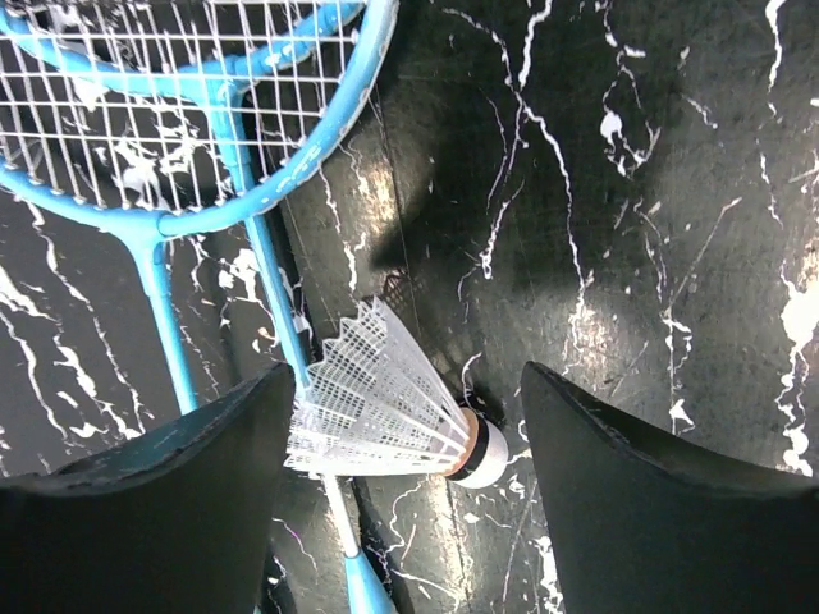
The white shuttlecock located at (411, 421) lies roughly 2.2 centimeters from the fingertips.
